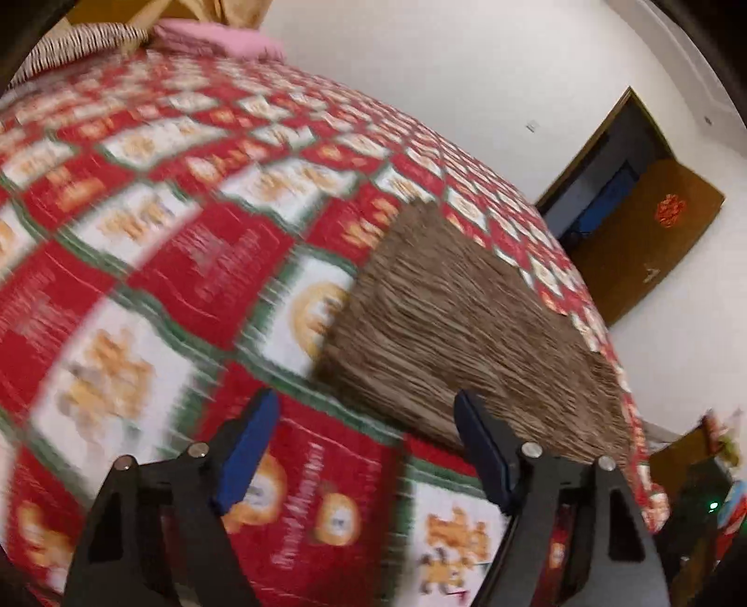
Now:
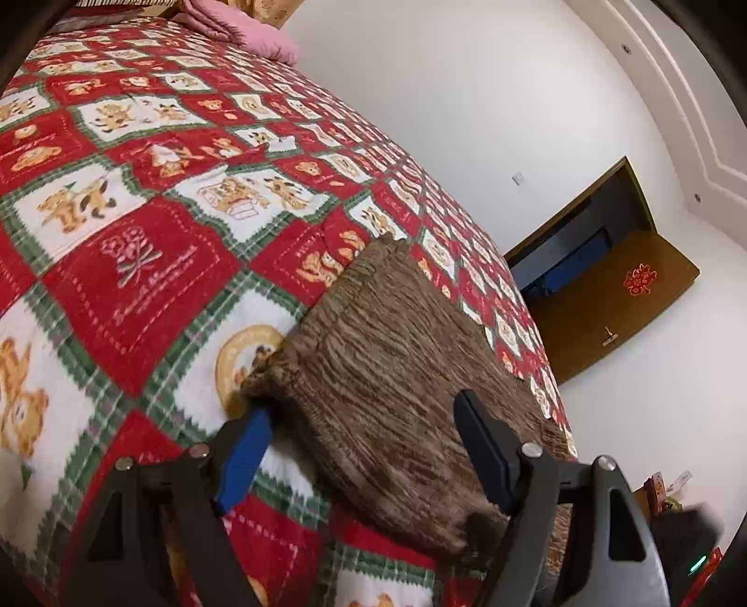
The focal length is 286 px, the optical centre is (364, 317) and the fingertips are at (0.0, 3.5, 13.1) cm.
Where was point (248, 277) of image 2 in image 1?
[304, 248]
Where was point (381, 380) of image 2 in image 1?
[431, 316]
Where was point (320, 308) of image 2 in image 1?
[370, 265]
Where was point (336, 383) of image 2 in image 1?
[392, 324]
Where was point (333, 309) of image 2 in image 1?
[381, 264]
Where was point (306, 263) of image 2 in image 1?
[349, 231]
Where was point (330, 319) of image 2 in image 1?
[379, 272]
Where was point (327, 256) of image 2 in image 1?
[366, 223]
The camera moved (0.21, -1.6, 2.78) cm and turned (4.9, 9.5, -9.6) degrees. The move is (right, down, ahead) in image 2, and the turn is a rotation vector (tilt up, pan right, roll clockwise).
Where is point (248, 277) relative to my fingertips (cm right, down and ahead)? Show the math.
Same point in image 1: (304, 248)
Lens distortion: small
Corrected for the turn = (304, 248) rotated by (-4.9, -9.5, 9.6) degrees = (265, 258)
Disparity in y = 258 - 277 = -19 px
Pixels from centre = 258 - 317 = -59 px
Depth = (focal length · move down - pixels from centre · move ahead) / disparity = (286 · (-1.6) - (-59) · 2.78) / (-19) = (-457.6 - (-164.02)) / (-19) = -293.58 / (-19) = 15.5 cm
Right of the camera ≈ -6.7 cm
Down from the camera ≈ -2.3 cm
From the fingertips = (right, down, depth) - fingertips = (-6.7, -2.3, 15.5) - (0.0, 3.5, 13.1) = (-6.7, -5.8, 2.4) cm
Between the fingers? no
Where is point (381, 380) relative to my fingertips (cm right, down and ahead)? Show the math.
Same point in image 1: (431, 316)
Lens distortion: small
Corrected for the turn = (431, 316) rotated by (-4.9, -9.5, 9.6) degrees = (380, 347)
Disparity in y = 347 - 380 = -33 px
Pixels from centre = 347 - 317 = 30 px
Depth = (focal length · move down - pixels from centre · move ahead) / disparity = (286 · (-1.6) - 30 · 2.78) / (-33) = (-457.6 - 83.4) / (-33) = -541 / (-33) = 16.4 cm
Right of the camera = (x - centre x) · depth / focal length = (381 - 364) · 16.4 / 286 = 1.0 cm
Down from the camera = (y - centre y) · depth / focal length = (380 - 317) · 16.4 / 286 = 3.6 cm
From the fingertips = (right, down, depth) - fingertips = (1.0, 3.6, 16.4) - (0.0, 3.5, 13.1) = (1.0, 0.1, 3.3) cm
Between the fingers? no
